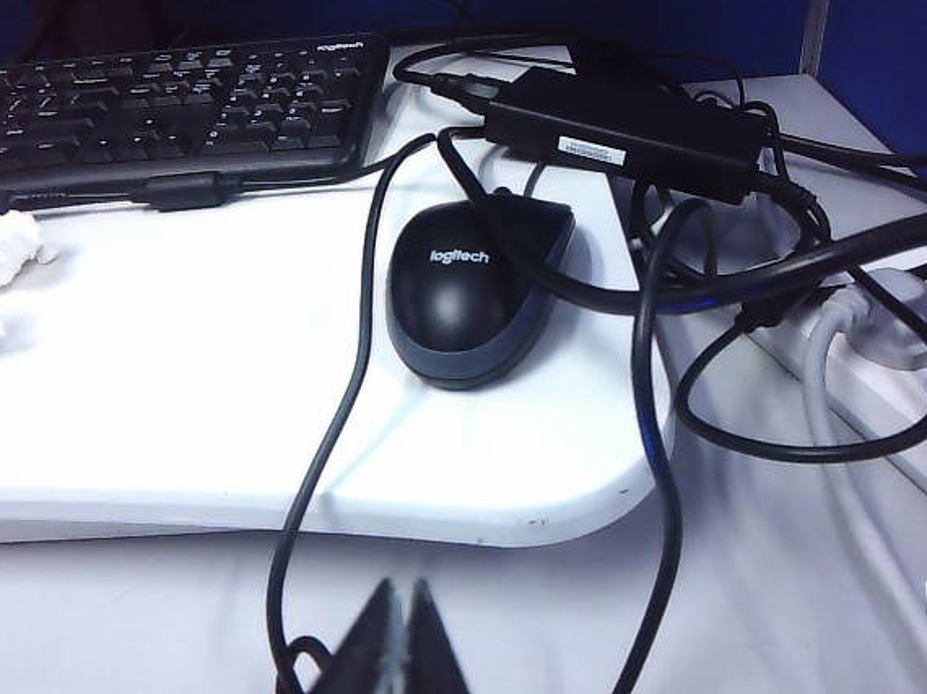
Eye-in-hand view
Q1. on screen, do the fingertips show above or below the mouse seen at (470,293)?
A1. below

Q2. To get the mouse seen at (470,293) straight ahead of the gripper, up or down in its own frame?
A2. down

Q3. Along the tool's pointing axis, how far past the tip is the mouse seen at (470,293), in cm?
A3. 13.8 centimeters

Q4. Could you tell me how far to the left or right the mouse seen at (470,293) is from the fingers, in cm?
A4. 0.6 centimeters right

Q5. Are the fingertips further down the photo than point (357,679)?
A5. no

